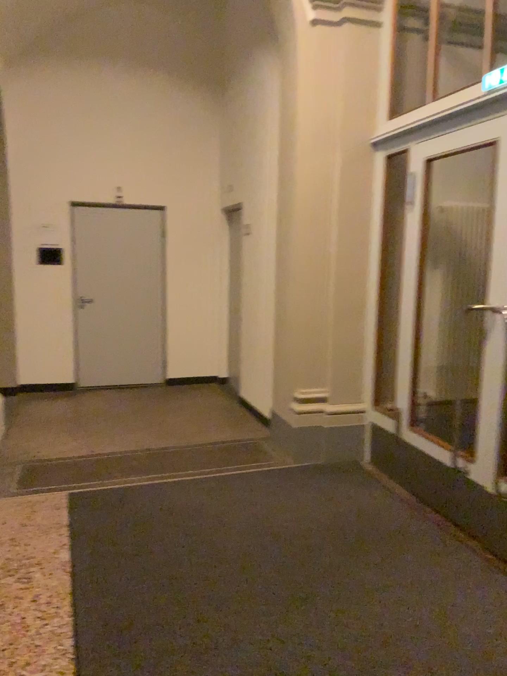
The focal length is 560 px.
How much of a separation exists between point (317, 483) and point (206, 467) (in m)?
0.79

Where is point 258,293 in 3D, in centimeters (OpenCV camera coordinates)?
(5, -31, 468)

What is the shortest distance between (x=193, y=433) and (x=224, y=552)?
198 centimetres

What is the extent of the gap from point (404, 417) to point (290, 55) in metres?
2.75

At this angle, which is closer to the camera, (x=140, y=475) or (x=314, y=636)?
(x=314, y=636)

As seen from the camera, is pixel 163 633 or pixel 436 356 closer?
pixel 163 633

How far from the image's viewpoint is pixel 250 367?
499cm

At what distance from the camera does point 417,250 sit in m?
3.87

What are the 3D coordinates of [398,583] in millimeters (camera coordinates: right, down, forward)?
(666, 1152, 2559)

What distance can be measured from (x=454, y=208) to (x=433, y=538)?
2468 mm

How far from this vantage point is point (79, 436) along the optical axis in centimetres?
461

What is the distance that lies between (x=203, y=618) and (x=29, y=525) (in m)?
1.27

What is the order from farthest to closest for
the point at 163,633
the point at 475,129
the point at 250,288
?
the point at 250,288
the point at 475,129
the point at 163,633

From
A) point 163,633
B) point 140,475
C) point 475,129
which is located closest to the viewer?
point 163,633

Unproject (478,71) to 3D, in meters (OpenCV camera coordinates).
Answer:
(1.61, -1.85, 4.01)

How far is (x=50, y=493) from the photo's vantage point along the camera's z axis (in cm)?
343

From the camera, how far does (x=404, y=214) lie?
397 centimetres

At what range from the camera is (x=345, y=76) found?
3.86 m

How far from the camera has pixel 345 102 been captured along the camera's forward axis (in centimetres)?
388

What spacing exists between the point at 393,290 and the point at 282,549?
6.77 feet

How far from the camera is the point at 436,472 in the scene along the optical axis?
3307mm

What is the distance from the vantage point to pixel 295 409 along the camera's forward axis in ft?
13.2

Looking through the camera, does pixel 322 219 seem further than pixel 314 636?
Yes
